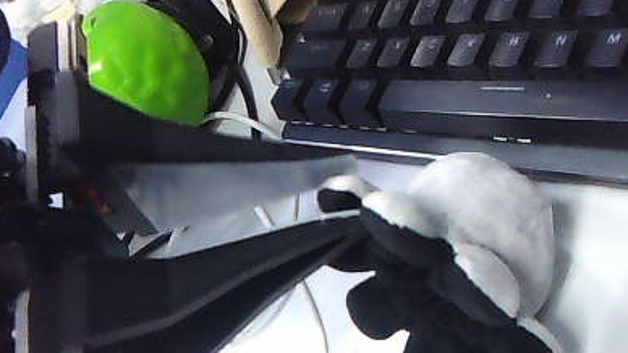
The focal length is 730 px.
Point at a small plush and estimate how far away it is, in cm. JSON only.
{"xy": [455, 246], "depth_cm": 21.1}
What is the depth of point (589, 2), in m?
0.242
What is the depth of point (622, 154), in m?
0.230
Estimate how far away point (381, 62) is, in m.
0.297
